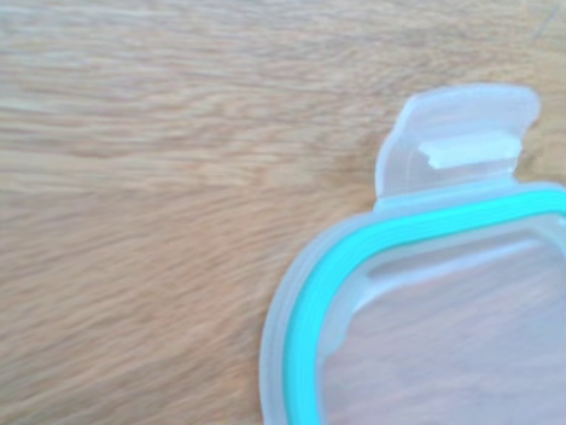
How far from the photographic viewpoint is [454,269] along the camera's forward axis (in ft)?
0.620

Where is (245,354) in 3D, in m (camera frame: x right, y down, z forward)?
(-0.008, 0.030, 0.151)

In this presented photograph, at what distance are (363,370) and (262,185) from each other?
5.0 cm

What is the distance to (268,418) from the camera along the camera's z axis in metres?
0.152

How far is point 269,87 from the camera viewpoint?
0.530 feet

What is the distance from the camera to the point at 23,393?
4.88 inches

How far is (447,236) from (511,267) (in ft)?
0.087

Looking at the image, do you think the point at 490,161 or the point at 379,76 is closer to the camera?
the point at 379,76

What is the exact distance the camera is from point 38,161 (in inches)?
5.12

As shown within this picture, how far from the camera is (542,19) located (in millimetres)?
221

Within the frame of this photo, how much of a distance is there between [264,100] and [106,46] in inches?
1.45

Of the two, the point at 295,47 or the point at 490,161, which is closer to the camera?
the point at 295,47

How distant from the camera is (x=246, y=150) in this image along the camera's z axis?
0.156m

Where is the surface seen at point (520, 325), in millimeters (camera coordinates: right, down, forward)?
(66, 31, 202)

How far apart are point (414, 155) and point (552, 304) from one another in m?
0.065

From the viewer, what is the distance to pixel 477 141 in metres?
0.199
